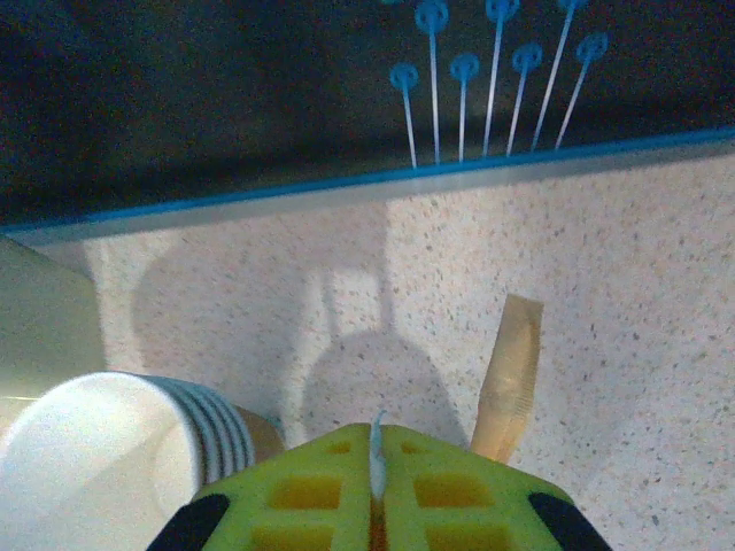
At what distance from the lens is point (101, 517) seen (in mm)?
210

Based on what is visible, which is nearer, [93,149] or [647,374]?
[647,374]

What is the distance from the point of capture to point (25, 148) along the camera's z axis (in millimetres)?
324

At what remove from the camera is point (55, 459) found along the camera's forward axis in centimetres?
18.9

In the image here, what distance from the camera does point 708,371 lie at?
0.272 m

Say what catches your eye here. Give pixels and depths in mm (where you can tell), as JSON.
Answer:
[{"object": "thin white stick", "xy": [377, 429]}, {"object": "wooden stick", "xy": [511, 379], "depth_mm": 125}]

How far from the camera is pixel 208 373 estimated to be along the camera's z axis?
1.063 ft

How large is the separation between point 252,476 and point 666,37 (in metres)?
0.315

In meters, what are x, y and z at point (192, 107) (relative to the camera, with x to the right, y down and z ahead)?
(-0.116, -0.113, 0.292)

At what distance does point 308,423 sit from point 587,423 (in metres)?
0.177

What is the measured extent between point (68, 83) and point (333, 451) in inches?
11.77

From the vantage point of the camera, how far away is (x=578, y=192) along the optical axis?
32.4 centimetres

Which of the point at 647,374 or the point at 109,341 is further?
the point at 109,341

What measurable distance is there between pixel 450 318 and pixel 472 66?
0.527 feet

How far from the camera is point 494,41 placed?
25.4 centimetres

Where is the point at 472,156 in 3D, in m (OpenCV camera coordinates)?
(0.082, -0.098, 0.356)

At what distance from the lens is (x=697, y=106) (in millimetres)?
310

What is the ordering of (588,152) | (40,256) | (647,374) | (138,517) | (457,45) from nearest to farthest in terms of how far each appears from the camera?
(138,517)
(457,45)
(647,374)
(40,256)
(588,152)
